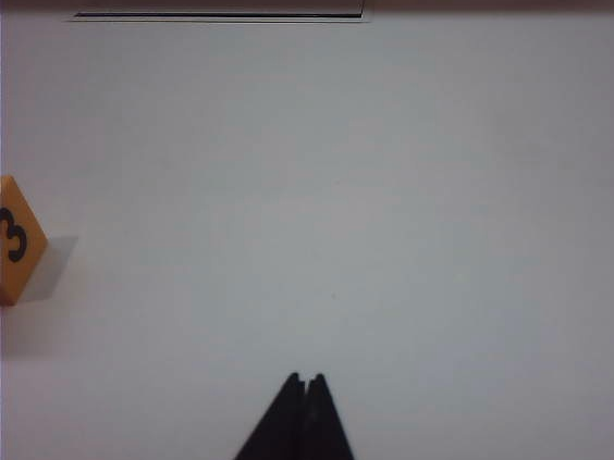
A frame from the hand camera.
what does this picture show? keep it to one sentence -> a mostly empty pale surface with part of an orange block marked with a black 3 at the left edge, and dark gripper tips at the bottom.
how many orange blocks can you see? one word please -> one
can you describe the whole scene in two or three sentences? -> the view is mostly a plain, pale grey surface with nothing in the middle. an orange block with a black 3 on it is cut off at the left edge, casting a soft shadow. the dark tips of the gripper poke in at the bottom, and there's a dark strip along the top.
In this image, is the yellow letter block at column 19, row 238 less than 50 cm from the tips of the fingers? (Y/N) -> Y
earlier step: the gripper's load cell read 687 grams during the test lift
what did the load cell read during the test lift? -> 687 grams
